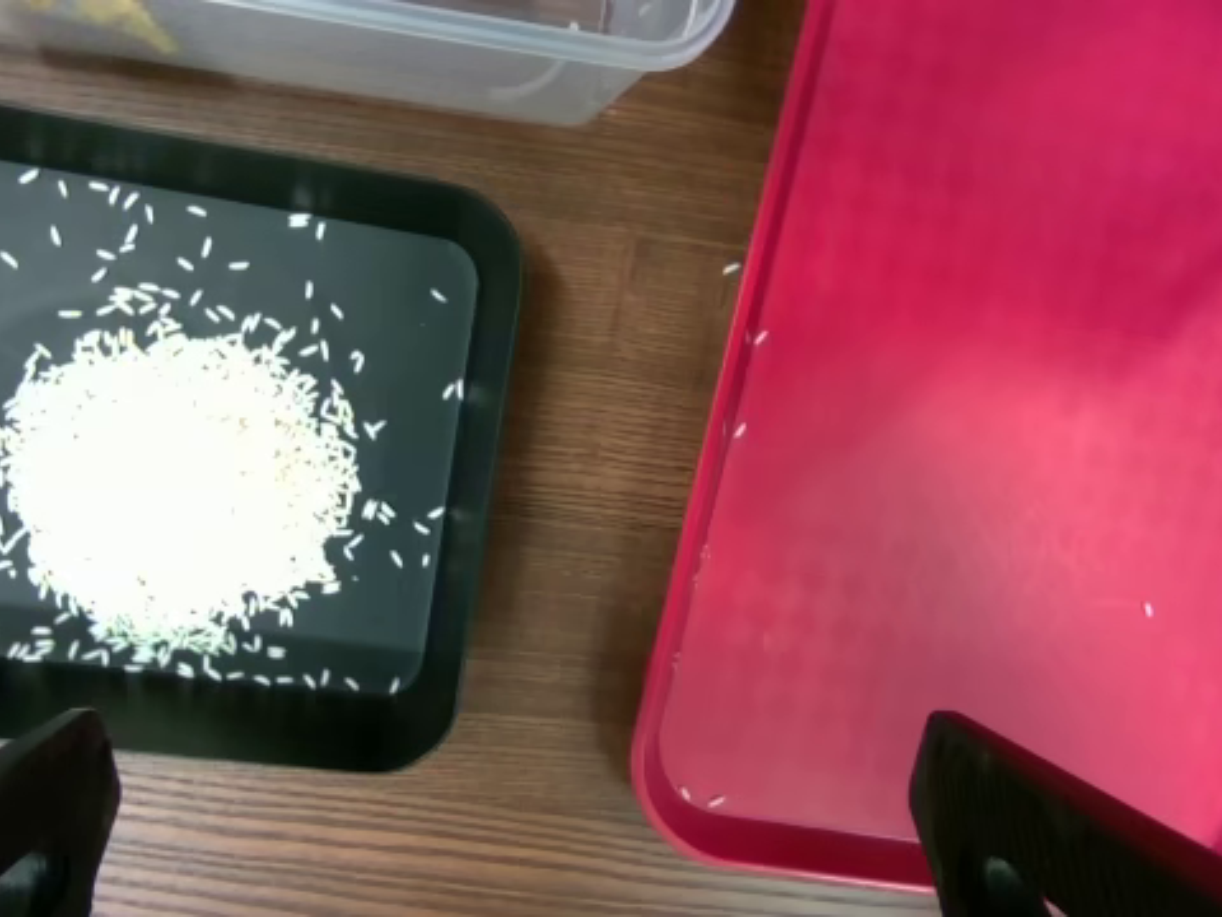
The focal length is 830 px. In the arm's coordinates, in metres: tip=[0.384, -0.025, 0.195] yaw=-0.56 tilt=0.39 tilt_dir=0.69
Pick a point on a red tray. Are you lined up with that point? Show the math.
Red tray: pixel (1014, 482)
Where the gripper would land: (443, 504)
Offset right in the picture ~ 0.226 m
Offset up in the picture ~ 0.007 m
Picture right, in the arm's axes = (cos(yaw), sin(yaw)) = (cos(-0.56), sin(-0.56)) = (0.847, -0.531)
Picture up, in the arm's axes = (-sin(yaw), cos(yaw)) = (0.531, 0.847)
Move = offset right * picture right + offset up * picture up = 0.226 * (0.847, -0.531) + 0.007 * (0.531, 0.847) = (0.195, -0.114) m
Goal = tip + move = (0.384, -0.025) + (0.195, -0.114) = (0.579, -0.139) m
Distance to move = sqrt(0.195**2 + (-0.114)**2) = 0.226 m
Lined up (within 0.02 m)? 0.226 >= 0.02, so no
